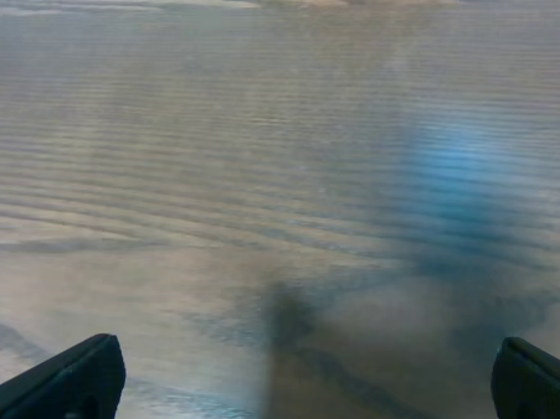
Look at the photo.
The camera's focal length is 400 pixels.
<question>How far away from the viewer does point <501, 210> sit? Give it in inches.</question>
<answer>7.5</answer>
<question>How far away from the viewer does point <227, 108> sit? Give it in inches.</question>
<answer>9.9</answer>
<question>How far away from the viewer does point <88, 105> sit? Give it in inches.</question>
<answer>10.8</answer>
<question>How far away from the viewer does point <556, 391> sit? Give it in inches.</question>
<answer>2.7</answer>
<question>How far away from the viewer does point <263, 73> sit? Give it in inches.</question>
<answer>10.2</answer>
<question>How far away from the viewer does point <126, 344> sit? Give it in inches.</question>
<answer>7.7</answer>
